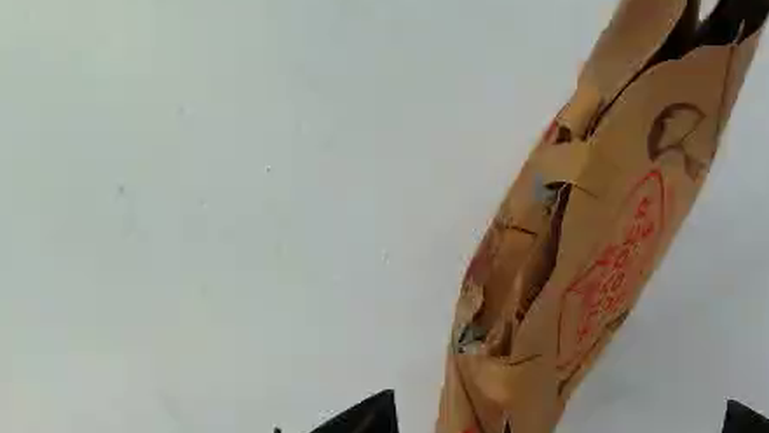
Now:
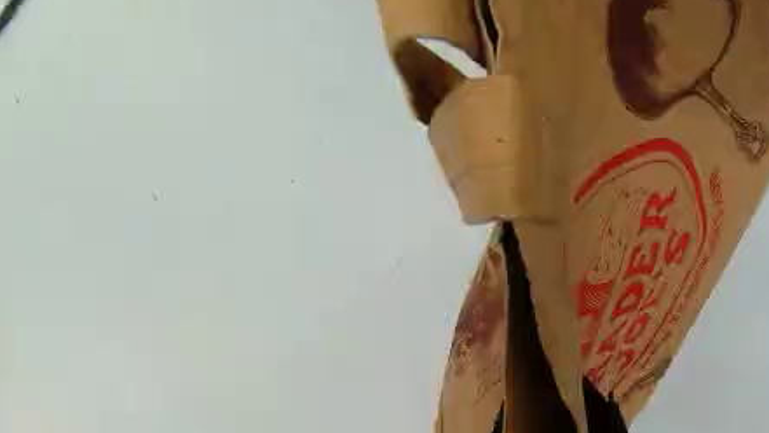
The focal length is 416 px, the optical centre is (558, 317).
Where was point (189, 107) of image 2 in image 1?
[155, 90]
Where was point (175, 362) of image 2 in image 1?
[149, 365]
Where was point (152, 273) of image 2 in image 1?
[121, 271]
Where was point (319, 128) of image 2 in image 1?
[297, 112]
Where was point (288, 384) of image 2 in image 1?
[270, 390]
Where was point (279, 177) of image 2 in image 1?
[254, 166]
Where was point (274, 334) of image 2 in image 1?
[253, 336]
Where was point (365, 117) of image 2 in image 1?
[346, 100]
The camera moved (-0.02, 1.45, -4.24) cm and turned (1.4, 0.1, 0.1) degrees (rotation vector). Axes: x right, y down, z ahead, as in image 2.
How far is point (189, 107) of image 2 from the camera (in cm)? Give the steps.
Match in image 1: (155, 90)
Lens distortion: too large to triangulate
Depth by eye ≈ 51.4 cm
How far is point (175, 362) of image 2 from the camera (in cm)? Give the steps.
Match in image 1: (149, 365)
Lens distortion: too large to triangulate
Depth by eye ≈ 58.9 cm
